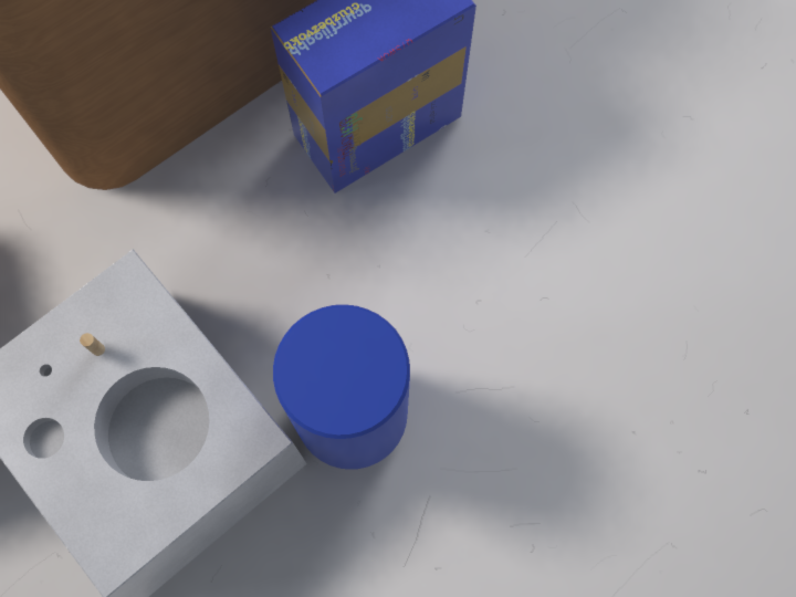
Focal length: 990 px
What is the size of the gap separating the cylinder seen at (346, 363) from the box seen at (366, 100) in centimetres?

7.5

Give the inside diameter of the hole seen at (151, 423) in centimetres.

4.1

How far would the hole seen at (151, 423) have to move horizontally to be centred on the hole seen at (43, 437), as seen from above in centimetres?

3.8

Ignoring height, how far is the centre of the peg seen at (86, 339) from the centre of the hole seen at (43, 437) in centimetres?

3.6

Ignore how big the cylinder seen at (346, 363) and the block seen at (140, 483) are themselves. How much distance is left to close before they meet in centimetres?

0.4

